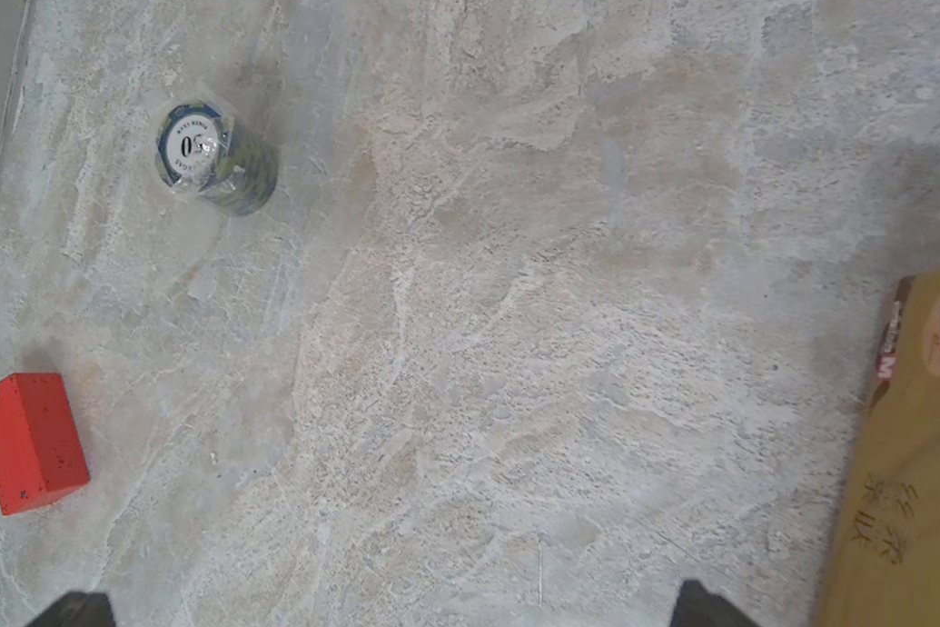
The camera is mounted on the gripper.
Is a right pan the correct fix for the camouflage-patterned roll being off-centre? no
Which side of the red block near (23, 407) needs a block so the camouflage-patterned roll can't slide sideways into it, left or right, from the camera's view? right
